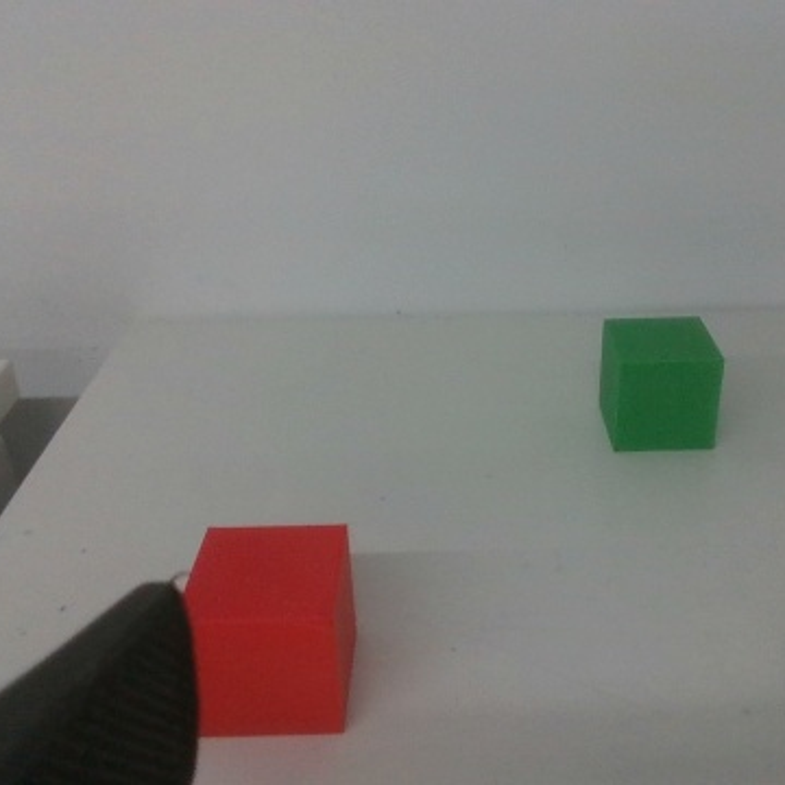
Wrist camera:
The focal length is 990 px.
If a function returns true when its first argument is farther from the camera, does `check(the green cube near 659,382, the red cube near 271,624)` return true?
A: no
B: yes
B
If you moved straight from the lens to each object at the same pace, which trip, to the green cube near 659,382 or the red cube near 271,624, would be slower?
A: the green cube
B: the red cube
A
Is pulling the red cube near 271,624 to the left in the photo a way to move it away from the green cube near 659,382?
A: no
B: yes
B
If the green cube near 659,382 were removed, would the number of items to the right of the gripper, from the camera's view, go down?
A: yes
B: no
A
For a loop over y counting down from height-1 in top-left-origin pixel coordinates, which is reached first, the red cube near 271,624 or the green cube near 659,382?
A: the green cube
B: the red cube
B
